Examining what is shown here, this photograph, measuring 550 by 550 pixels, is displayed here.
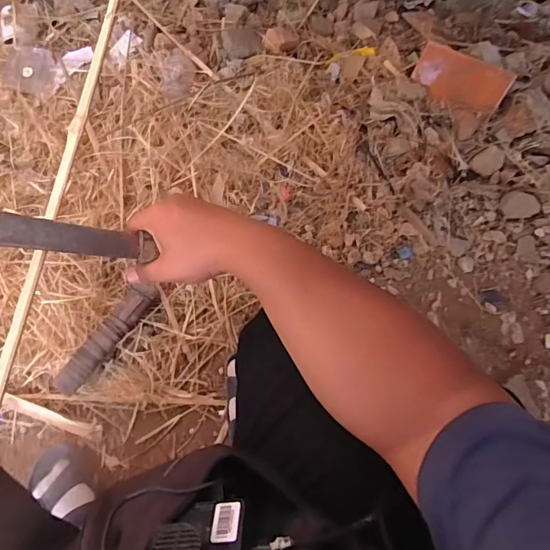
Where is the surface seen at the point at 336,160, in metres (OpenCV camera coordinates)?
(0.130, -0.249, 0.951)

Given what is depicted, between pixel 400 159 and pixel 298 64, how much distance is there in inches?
12.45

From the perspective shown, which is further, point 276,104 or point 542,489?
point 276,104

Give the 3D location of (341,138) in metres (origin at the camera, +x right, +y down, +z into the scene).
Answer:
(0.141, -0.294, 0.943)

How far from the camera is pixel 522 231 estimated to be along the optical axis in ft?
3.200

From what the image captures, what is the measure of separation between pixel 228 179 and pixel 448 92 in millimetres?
563

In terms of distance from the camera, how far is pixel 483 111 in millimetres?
1002

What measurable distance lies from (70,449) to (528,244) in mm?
967

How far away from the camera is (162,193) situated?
2.847 ft

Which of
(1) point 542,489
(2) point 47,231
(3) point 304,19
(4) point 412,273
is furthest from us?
(3) point 304,19

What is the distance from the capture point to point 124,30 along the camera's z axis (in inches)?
40.02

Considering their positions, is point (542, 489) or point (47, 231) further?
point (47, 231)

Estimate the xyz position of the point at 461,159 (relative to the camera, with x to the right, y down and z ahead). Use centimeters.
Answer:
(41.1, -26.0, 100.8)

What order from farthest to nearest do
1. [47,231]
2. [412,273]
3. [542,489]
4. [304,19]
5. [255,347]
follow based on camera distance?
[304,19] → [412,273] → [255,347] → [47,231] → [542,489]

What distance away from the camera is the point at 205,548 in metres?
0.335

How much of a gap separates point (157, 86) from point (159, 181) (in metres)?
0.247

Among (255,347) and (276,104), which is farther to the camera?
(276,104)

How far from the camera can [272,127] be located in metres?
0.952

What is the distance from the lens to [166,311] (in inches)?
32.88

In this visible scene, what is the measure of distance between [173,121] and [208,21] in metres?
0.351

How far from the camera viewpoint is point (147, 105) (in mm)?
928

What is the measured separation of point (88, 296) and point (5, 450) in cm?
29.5

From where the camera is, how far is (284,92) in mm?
951
